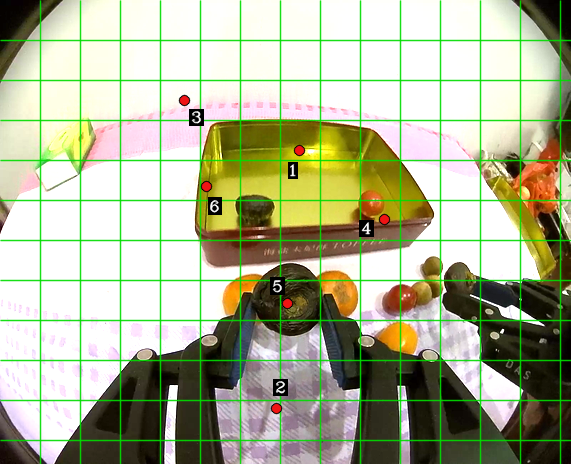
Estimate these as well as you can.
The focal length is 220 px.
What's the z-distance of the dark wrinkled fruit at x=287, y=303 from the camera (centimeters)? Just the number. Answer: 10.5
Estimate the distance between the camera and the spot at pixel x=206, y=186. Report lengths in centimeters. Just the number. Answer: 21.7
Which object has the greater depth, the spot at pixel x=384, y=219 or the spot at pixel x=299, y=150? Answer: spot at pixel x=299, y=150
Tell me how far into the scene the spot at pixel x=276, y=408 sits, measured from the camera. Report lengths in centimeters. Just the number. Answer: 13.1
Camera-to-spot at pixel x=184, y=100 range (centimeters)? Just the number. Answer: 33.9
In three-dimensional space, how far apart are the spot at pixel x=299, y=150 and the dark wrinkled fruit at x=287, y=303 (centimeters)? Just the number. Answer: 25.1
